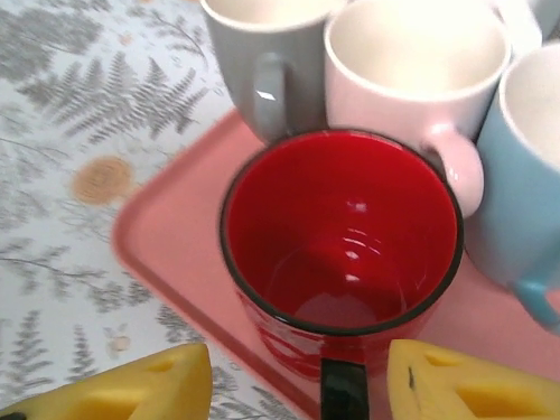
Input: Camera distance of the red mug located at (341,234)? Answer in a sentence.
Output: The red mug located at (341,234) appears at a camera distance of 222 mm.
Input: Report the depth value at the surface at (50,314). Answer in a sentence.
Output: Along the camera's viewing axis, the surface at (50,314) is 244 mm out.
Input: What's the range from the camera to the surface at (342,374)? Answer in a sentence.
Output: The range from the camera to the surface at (342,374) is 135 mm.
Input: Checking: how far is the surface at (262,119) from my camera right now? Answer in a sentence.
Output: Looking through the camera, the surface at (262,119) is about 203 mm away.
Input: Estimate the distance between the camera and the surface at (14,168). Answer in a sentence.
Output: From the viewpoint of this photo, the surface at (14,168) is 308 mm away.
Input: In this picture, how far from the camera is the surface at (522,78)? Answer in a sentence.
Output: The camera's distance to the surface at (522,78) comes out to 175 mm.
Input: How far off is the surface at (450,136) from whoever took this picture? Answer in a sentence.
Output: The picture puts the surface at (450,136) at a depth of 173 mm.
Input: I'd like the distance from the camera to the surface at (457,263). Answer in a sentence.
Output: The surface at (457,263) lies at roughly 144 mm from the camera.
